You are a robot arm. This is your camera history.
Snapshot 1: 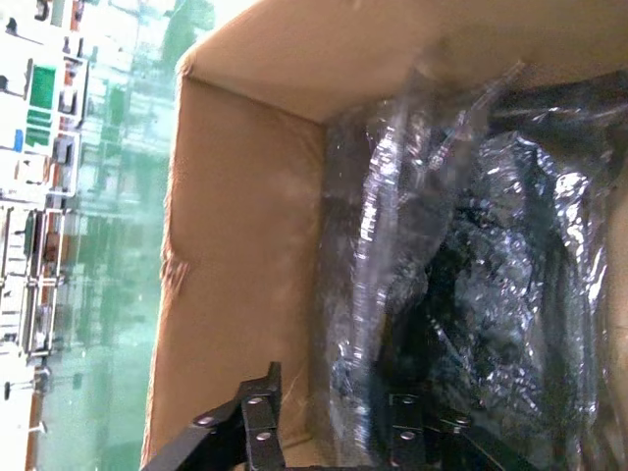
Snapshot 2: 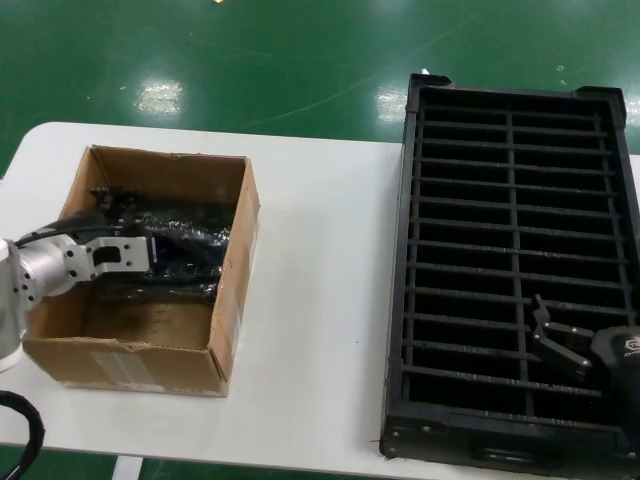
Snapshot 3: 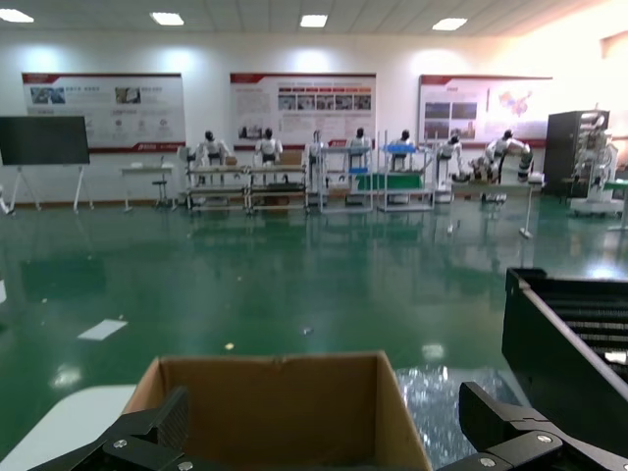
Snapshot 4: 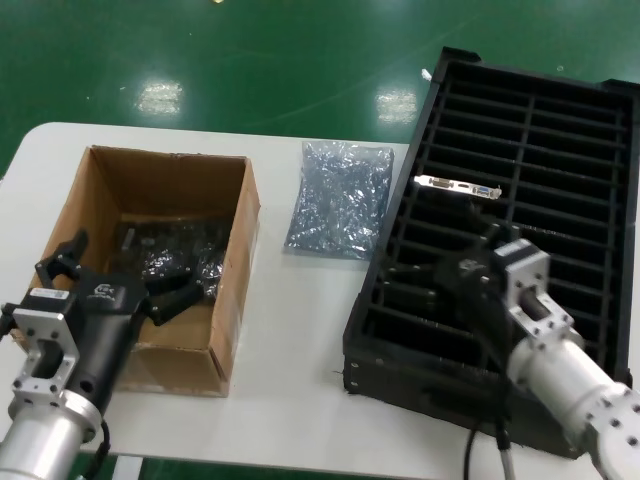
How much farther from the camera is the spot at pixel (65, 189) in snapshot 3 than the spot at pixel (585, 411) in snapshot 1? 712.9 centimeters
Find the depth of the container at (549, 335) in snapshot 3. roughly 47.9 centimeters
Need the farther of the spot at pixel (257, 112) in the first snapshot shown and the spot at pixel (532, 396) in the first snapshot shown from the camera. the spot at pixel (257, 112) in the first snapshot shown
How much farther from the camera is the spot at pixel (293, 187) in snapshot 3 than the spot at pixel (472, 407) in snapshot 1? 712.7 centimeters
